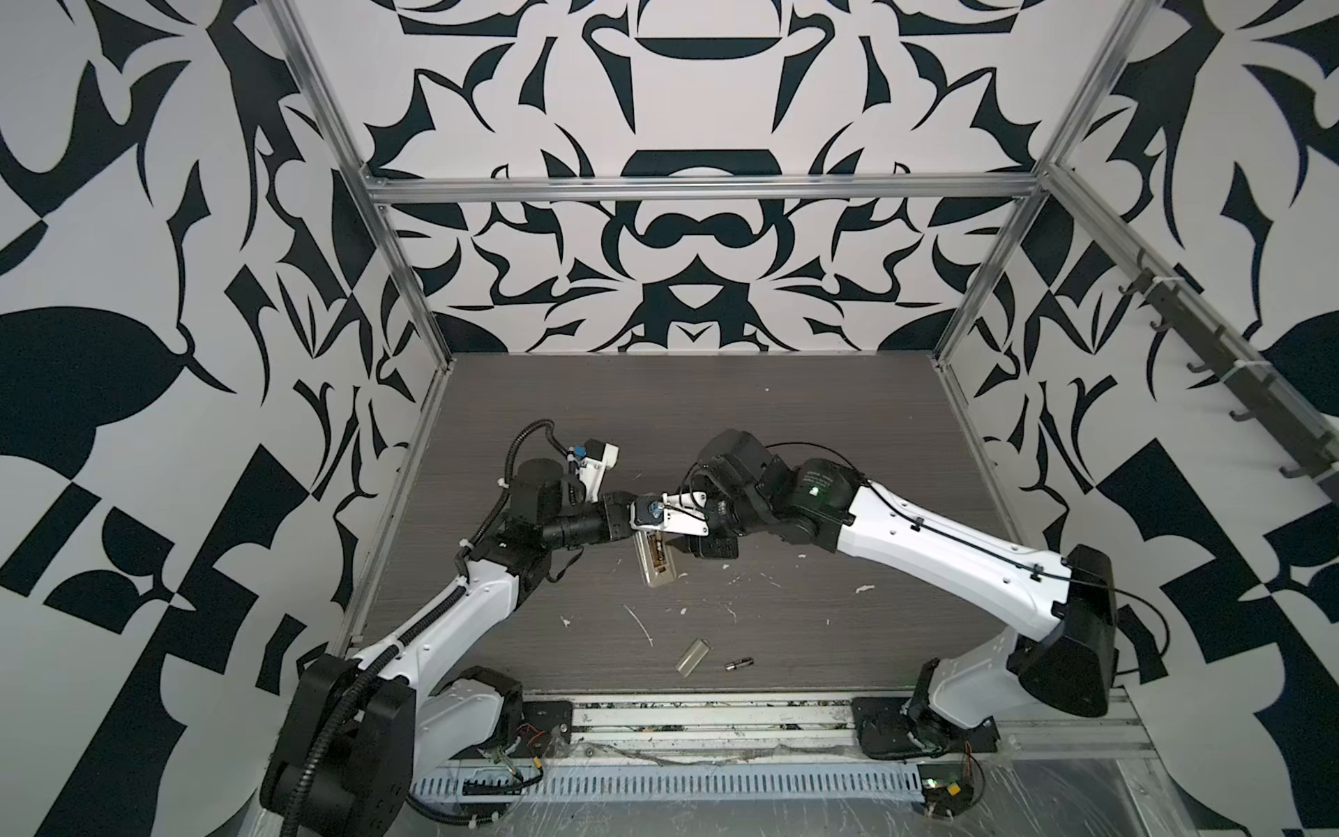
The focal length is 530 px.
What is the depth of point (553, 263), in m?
1.086
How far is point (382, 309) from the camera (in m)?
1.038
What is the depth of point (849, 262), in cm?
109.2
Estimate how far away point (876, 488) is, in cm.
51.0
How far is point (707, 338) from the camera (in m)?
1.240
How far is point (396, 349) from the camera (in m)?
1.089
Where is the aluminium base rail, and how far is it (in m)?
(648, 727), 0.765 m
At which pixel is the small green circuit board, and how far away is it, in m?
(947, 789), 0.714 m
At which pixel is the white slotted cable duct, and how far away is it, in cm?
(479, 779), 73.8 cm
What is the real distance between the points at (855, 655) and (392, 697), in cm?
66.5
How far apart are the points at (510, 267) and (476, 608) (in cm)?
75.5
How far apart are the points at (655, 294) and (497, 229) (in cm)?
34.0
